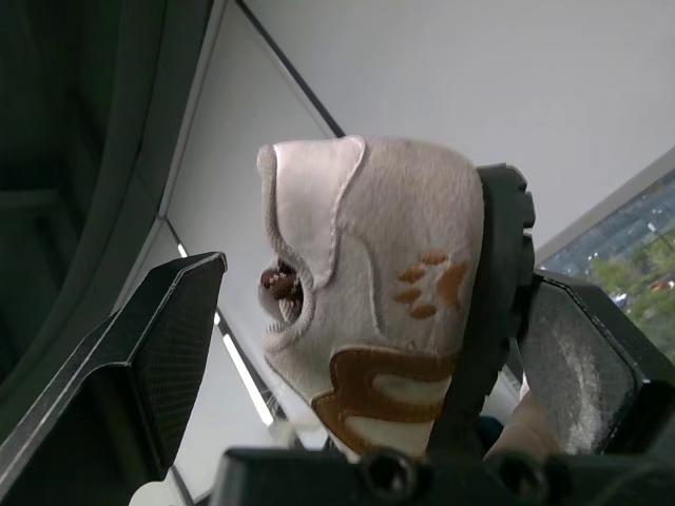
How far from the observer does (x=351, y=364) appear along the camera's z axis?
9.5 centimetres

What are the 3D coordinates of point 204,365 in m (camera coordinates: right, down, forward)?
(-0.029, 0.024, 0.088)

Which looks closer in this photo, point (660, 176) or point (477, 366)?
point (477, 366)

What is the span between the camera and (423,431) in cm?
9.2

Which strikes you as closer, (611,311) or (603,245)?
(611,311)

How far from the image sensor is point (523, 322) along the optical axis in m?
0.093

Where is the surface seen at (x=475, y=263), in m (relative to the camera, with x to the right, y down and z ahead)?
(0.028, 0.002, 0.084)

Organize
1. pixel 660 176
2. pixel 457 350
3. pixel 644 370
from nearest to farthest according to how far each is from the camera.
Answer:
pixel 644 370, pixel 457 350, pixel 660 176

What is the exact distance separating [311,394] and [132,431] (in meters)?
0.046

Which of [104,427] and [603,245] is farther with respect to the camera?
[603,245]

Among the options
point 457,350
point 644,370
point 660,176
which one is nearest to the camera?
point 644,370

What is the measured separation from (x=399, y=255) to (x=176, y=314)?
0.143 ft

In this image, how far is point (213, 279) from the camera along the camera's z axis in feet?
0.316

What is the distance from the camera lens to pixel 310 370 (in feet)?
0.327

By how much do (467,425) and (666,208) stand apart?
885mm

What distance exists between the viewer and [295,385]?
0.341ft

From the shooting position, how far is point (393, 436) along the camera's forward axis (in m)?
0.095

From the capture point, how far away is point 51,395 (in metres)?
0.057

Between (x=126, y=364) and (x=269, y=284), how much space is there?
0.158 feet

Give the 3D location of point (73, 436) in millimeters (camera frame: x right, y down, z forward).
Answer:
(-36, 25, 56)

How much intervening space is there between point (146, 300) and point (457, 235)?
6.0 centimetres

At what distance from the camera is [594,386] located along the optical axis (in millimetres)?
69

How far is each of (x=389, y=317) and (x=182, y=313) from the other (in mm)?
41
